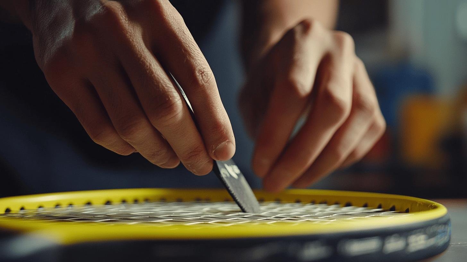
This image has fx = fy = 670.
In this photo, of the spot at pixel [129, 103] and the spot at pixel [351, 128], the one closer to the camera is the spot at pixel [129, 103].
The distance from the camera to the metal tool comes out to 43.8 centimeters.
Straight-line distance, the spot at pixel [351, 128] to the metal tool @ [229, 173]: 14.1 centimeters.
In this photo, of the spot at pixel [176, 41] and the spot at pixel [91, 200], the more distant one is the spot at pixel [91, 200].
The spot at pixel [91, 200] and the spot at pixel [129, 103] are 13.1 centimeters apart.
